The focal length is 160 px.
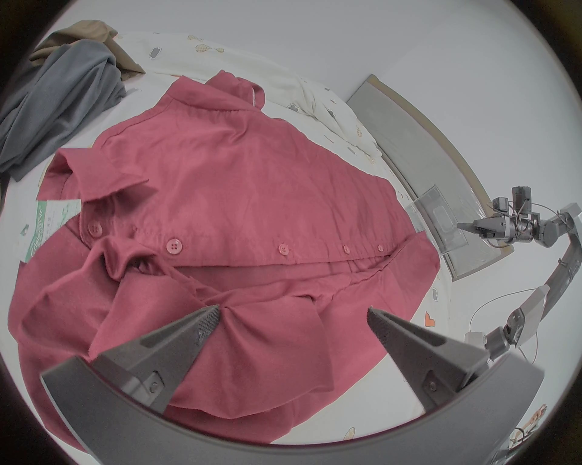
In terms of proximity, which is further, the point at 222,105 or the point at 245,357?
the point at 222,105

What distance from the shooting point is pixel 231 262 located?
11.4 centimetres

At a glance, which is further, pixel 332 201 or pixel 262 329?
pixel 332 201

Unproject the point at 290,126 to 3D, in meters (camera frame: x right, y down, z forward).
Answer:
(-0.001, -0.182, 0.237)

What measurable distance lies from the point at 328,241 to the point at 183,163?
179 millimetres

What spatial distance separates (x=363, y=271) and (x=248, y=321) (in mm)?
151

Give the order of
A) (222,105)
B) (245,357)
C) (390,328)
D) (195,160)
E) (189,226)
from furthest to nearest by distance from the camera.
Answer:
(222,105) → (195,160) → (189,226) → (245,357) → (390,328)

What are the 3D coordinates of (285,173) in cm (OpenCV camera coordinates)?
(-0.8, -8.1, 20.6)

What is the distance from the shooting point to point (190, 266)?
0.096m

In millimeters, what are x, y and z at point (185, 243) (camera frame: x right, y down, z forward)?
(-76, 8, 100)

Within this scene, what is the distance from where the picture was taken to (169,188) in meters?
0.111

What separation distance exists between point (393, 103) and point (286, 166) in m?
1.177

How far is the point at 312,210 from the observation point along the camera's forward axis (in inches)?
7.78

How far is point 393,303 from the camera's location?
0.176m

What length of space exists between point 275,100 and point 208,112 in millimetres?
298

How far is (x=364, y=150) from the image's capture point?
0.580 meters

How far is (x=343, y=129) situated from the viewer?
0.483 meters

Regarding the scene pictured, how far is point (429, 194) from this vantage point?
414 millimetres

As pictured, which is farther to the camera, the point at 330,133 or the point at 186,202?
the point at 330,133

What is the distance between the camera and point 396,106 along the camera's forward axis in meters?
0.746

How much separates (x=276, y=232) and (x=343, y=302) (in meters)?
0.102

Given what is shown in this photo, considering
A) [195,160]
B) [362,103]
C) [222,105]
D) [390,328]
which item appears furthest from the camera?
[362,103]

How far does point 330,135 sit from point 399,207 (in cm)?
31.2
